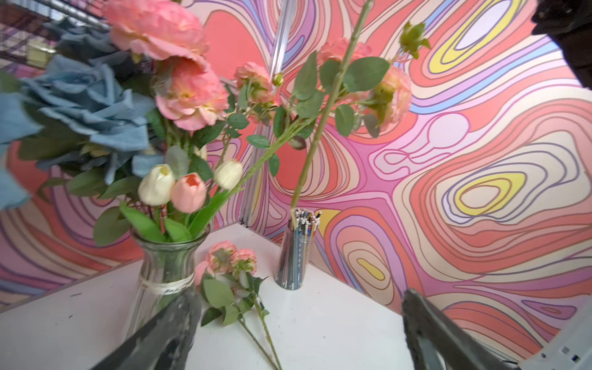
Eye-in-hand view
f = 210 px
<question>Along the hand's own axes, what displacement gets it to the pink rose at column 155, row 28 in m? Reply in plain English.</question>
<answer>Using the gripper's own axes, the move from the fingertips to the pink rose at column 155, row 28 is 0.106 metres left, 0.114 metres up and 0.123 metres forward.</answer>
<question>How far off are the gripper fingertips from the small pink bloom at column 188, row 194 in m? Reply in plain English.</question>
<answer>Straight-line range from the fingertips to the small pink bloom at column 188, row 194: 0.168 metres.</answer>
